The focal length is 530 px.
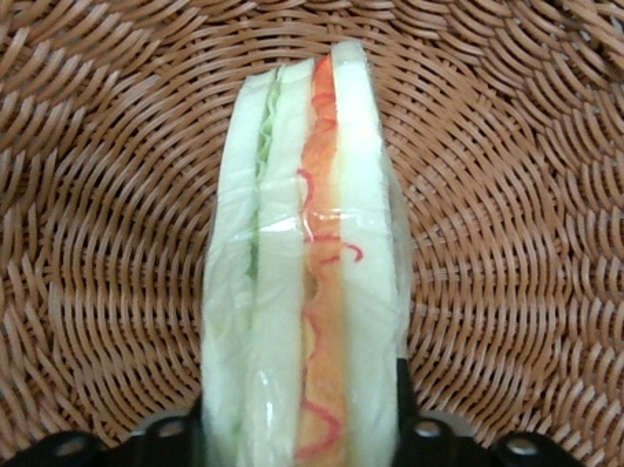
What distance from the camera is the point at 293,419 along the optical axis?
11.7 cm

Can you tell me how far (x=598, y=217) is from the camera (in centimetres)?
19.5

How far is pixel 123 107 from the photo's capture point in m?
0.211

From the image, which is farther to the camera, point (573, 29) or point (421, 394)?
point (421, 394)

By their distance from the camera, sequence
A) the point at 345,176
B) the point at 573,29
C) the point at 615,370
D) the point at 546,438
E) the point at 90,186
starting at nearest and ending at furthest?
the point at 546,438, the point at 345,176, the point at 573,29, the point at 615,370, the point at 90,186

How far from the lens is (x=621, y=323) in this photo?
193mm

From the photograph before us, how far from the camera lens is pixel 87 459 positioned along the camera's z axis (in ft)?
0.367

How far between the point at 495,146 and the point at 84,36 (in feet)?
0.511

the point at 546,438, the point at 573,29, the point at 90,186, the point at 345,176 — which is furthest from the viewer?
the point at 90,186

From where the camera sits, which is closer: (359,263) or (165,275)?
(359,263)

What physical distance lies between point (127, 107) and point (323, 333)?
0.136 meters

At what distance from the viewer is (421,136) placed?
205mm

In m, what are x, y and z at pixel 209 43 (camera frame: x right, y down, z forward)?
(-0.039, -0.073, 0.204)

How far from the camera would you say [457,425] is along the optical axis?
0.671ft

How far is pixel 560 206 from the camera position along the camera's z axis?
208mm

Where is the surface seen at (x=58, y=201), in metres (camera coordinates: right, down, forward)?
(-0.101, -0.013, 0.221)

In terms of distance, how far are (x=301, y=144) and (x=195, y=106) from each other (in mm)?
88

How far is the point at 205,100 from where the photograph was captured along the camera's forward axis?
0.211 m

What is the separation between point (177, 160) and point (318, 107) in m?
0.088

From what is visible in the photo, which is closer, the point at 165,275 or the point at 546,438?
the point at 546,438

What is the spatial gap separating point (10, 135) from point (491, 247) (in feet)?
0.603

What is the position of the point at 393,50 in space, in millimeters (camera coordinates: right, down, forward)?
(32, -71, 202)
